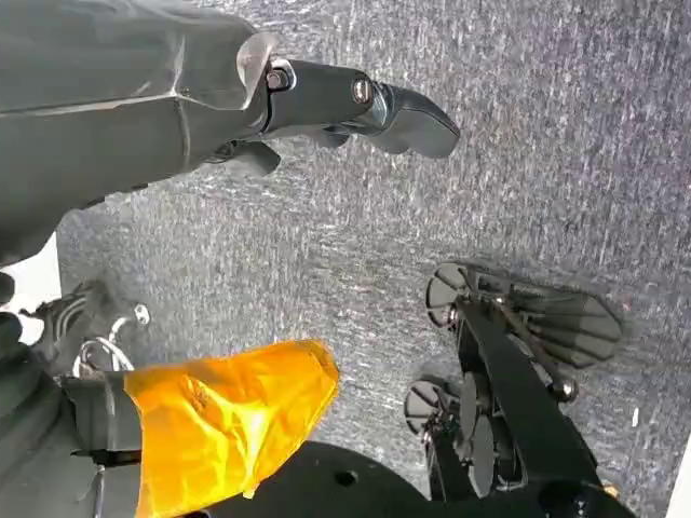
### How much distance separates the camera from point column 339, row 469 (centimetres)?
Roughly 18.6 centimetres from the viewpoint.

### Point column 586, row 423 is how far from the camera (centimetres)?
About 58.6 centimetres from the camera.

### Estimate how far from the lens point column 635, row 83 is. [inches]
About 19.3 inches from the camera.

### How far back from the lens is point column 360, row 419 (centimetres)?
It's roughly 78.4 centimetres from the lens.

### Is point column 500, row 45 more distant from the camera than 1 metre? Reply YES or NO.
NO

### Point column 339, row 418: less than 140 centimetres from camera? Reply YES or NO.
YES

